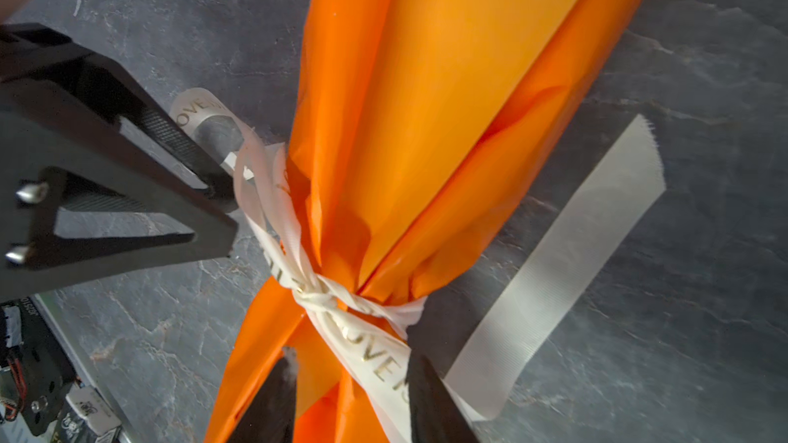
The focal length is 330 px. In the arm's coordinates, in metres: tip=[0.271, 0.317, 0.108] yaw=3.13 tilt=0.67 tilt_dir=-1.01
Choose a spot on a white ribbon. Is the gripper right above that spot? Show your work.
White ribbon: at (334, 301)
Going straight down, the gripper lands at: (387, 332)
Error right in the image ≈ -0.018 m
Error up in the image ≈ 0.012 m
Image right, in the arm's axes = (cos(yaw), sin(yaw)) = (cos(3.13), sin(3.13)) = (-1.000, 0.012)
Image up, in the arm's axes = (-sin(yaw), cos(yaw)) = (-0.012, -1.000)
Move = error right * image right + error up * image up = -0.018 * (-1.000, 0.012) + 0.012 * (-0.012, -1.000) = (0.018, -0.012) m
Goal = tip + move = (0.271, 0.317) + (0.018, -0.012) = (0.289, 0.305) m
Length of the move = sqrt(0.018^2 + (-0.012)^2) = 0.022 m
Lined up (within 0.02 m)? 0.022 >= 0.02, so no
